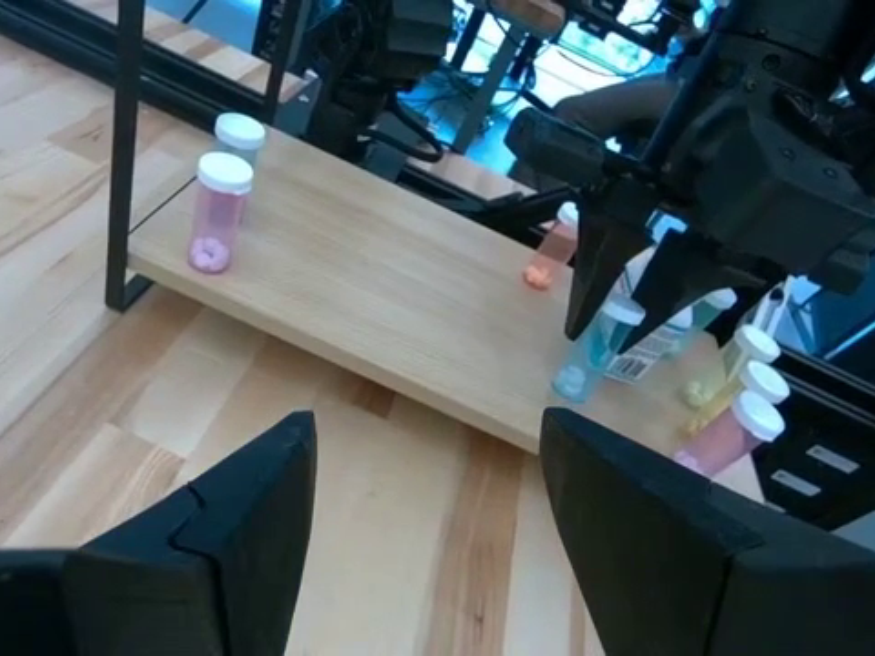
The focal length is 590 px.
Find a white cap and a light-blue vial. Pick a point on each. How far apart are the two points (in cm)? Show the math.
White cap: pixel (225, 170), depth ≈ 28.7 cm
Light-blue vial: pixel (597, 345), depth ≈ 32.9 cm
Offset in the image plane ≈ 21.5 cm
Depth offset = 32.9 - 28.7 = 4.2 cm
Distance = √(offset in the image plane² + depth offset²) = √(21.5² + 4.2²) = 21.9 cm
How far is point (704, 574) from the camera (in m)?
0.061
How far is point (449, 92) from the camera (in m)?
2.689
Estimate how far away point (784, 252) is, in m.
0.228
